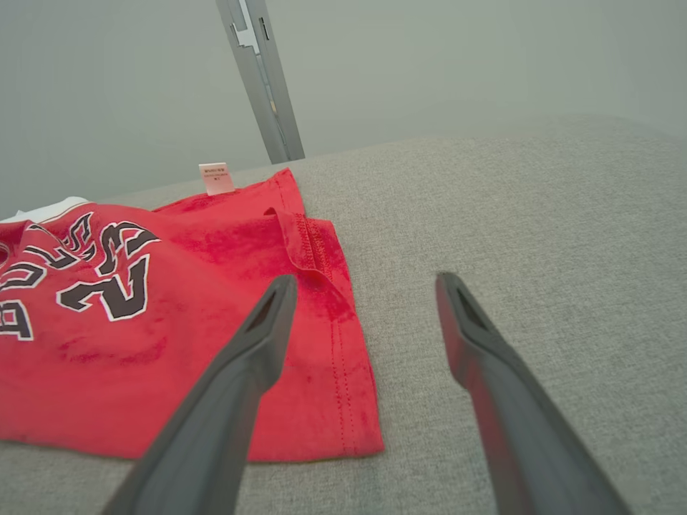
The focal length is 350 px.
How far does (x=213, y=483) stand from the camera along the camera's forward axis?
57mm

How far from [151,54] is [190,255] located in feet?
1.805

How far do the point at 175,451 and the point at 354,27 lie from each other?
70.9 cm

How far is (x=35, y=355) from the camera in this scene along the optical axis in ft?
0.740

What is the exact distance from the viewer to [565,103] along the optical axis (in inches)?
27.79

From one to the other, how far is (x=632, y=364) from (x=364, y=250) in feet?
0.538

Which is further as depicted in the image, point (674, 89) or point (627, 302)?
point (674, 89)

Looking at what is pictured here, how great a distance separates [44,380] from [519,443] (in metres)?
0.257

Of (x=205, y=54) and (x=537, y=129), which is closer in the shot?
(x=537, y=129)

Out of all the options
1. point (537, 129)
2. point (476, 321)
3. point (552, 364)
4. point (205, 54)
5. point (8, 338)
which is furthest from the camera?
point (205, 54)

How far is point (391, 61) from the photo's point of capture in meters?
0.650

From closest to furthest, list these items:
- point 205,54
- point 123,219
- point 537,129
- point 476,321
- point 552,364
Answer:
point 476,321, point 552,364, point 123,219, point 537,129, point 205,54

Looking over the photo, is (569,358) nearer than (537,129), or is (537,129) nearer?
(569,358)

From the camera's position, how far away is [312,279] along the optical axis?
0.223 metres

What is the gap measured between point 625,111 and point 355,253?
2.658 feet

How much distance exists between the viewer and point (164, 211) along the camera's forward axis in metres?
0.349

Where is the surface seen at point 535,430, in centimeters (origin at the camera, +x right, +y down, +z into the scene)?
(3.5, 3.2, 6.3)

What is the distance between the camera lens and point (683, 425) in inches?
5.47

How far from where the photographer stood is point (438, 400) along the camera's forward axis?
16.7 centimetres

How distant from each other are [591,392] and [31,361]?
317 mm

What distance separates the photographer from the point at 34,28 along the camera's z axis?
0.581 meters

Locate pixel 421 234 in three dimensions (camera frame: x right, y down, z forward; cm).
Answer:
(5.9, -1.6, 25.9)

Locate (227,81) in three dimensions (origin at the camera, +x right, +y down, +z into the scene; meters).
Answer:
(-0.211, -0.322, 0.655)
